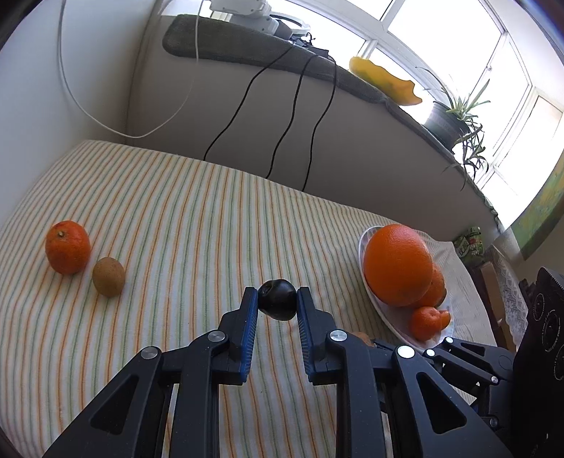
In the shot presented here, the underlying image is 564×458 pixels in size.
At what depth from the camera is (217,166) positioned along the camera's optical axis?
0.264m

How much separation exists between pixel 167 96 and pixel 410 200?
65.2cm

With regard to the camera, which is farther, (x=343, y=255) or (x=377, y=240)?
(x=343, y=255)

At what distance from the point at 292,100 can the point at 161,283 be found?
1.147ft

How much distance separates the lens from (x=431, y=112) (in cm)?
49.6

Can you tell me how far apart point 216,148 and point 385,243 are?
1.121 ft

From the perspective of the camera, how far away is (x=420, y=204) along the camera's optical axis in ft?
1.912

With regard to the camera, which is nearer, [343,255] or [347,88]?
[343,255]

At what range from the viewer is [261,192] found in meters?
0.263

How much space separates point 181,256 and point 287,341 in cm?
10.6

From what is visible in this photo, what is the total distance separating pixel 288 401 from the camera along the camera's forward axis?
11.7cm

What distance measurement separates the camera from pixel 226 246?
0.628 feet

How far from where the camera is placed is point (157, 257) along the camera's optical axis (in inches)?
6.01

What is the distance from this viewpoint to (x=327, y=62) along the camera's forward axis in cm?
30.9

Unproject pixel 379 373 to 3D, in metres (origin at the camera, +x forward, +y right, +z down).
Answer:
(0.060, 0.035, 0.050)

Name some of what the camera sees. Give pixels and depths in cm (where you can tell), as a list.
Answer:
- mandarin [68, 246]
- small dark plum [277, 302]: 10.6 cm
- brown kiwi [108, 276]: 10.8 cm
- plate [381, 311]
- potted plant [452, 119]
- striped cloth [180, 213]: 19.1 cm

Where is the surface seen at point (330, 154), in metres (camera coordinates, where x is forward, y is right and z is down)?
(0.444, 0.102, -0.159)

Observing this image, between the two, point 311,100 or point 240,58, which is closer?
point 240,58
